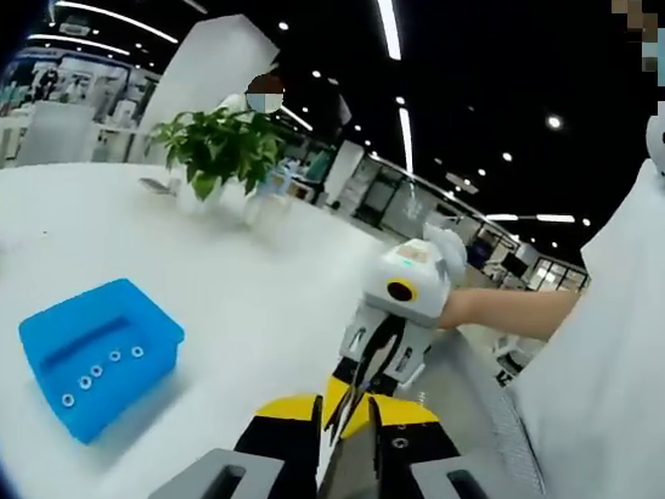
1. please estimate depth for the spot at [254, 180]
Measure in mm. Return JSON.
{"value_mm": 695}
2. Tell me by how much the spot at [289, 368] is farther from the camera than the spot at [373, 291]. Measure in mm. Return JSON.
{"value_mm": 95}
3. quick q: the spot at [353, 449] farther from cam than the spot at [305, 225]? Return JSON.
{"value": false}
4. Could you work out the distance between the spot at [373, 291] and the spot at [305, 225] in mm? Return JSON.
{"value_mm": 922}
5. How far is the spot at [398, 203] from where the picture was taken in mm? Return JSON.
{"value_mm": 5037}
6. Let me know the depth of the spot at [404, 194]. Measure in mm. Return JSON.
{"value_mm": 4981}
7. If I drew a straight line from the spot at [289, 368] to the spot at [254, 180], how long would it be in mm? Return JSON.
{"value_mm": 545}
